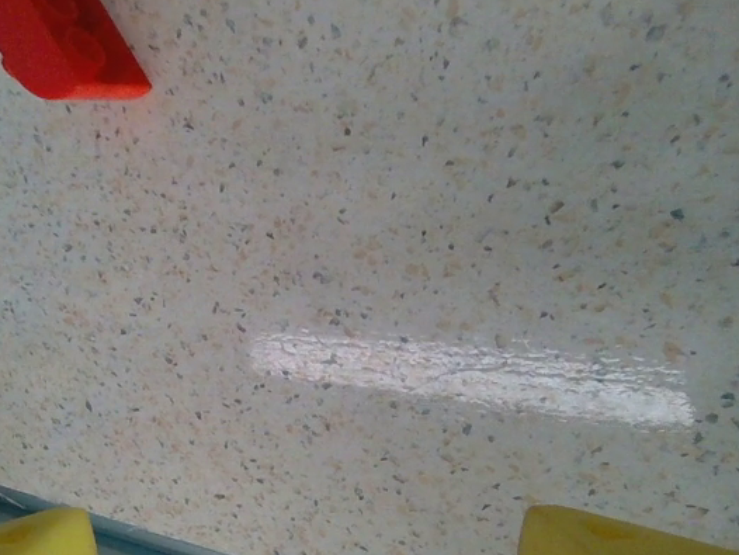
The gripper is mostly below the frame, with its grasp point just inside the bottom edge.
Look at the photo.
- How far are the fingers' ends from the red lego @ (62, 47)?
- About 146 mm
